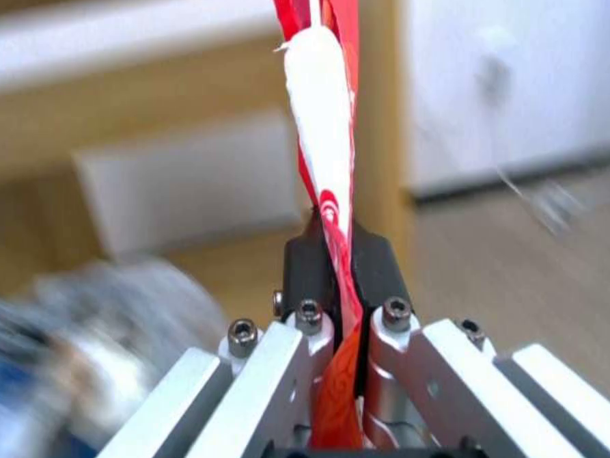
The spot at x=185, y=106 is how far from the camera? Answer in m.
Seen from the camera, the spot at x=185, y=106 lies at a depth of 0.485 meters.
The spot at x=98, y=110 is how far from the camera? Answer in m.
Seen from the camera, the spot at x=98, y=110 lies at a depth of 0.482 meters.
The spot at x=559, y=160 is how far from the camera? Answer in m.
Seen from the camera, the spot at x=559, y=160 lies at a depth of 1.064 meters.
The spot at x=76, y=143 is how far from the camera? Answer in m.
Seen from the camera, the spot at x=76, y=143 lies at a depth of 0.493 meters.
